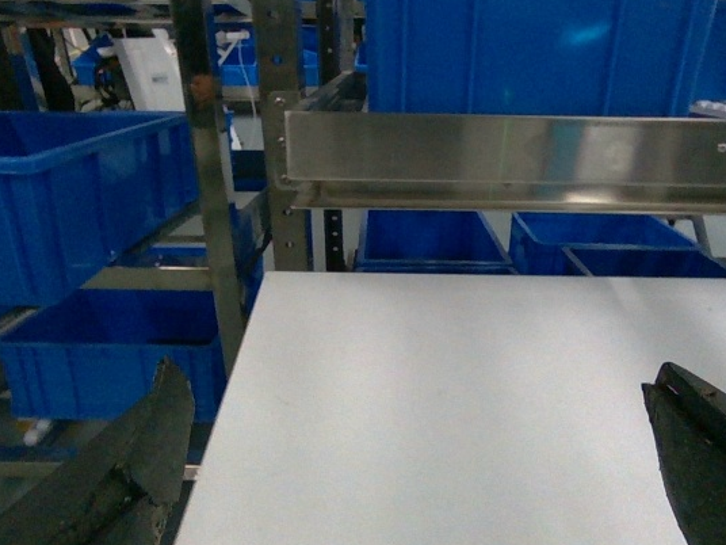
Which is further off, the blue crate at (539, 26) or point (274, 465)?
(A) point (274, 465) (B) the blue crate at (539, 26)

(B)

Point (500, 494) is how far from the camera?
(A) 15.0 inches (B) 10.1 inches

(A)

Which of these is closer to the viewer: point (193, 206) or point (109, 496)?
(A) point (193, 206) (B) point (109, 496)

(B)

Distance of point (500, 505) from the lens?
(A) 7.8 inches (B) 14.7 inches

(B)

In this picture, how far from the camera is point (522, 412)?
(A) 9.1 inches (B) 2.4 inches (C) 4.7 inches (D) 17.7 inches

(D)

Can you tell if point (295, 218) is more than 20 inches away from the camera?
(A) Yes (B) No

(A)

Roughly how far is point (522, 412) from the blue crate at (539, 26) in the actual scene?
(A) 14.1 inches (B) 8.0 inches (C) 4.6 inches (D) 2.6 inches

(A)

